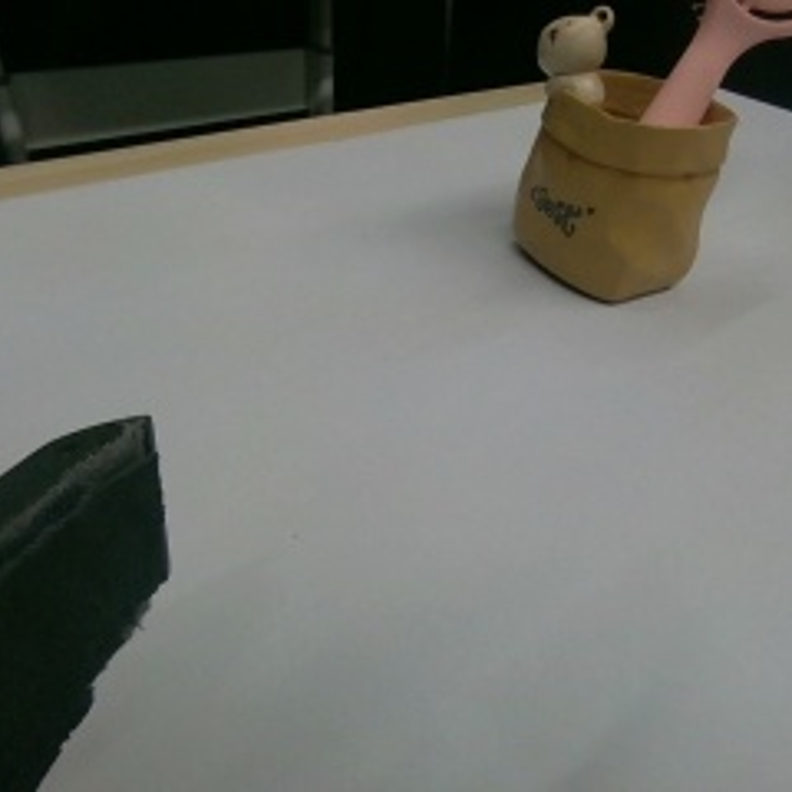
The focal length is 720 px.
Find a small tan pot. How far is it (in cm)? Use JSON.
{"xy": [615, 183], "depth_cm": 28.0}
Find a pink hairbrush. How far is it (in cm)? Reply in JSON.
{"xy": [704, 61], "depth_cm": 28.7}
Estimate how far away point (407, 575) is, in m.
0.192
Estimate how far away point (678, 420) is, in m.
0.258
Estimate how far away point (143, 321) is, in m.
0.269
